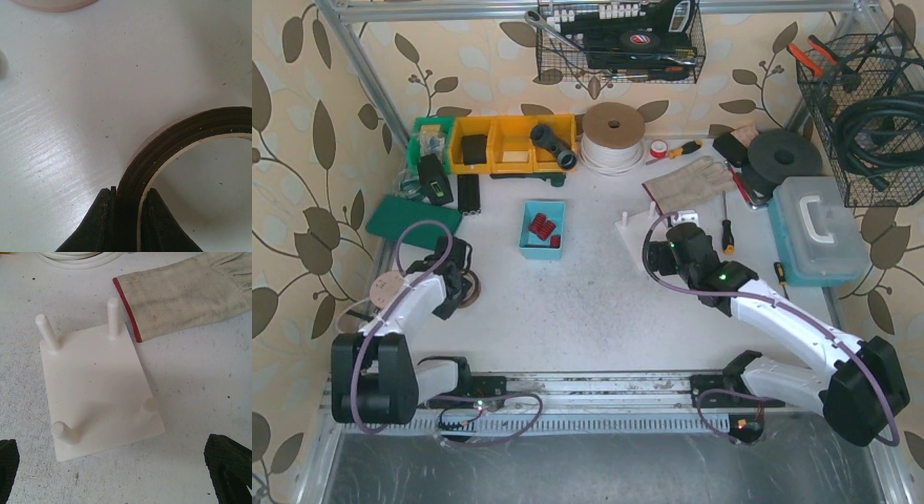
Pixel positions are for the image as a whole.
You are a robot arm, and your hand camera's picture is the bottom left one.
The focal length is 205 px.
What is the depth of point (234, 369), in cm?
26.2
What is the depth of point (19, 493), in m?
0.211
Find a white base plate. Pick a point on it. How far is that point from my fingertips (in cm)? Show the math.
Where the fingertips would meet: at (107, 447), depth ≈ 9.6 cm
White base plate: at (96, 388), depth ≈ 24.2 cm
Forward = object depth − fingertip depth = 24.2 − 9.6 = 14.6 cm
Right of the fingertips ≈ -1.1 cm
Down from the fingertips ≈ -1.9 cm
Straight-line distance = √(forward² + right² + down²) = √(14.6² + (-1.1)² + (-1.9)²) = 14.8 cm
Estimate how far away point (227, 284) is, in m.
0.293
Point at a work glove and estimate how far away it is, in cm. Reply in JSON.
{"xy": [191, 288], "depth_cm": 30.0}
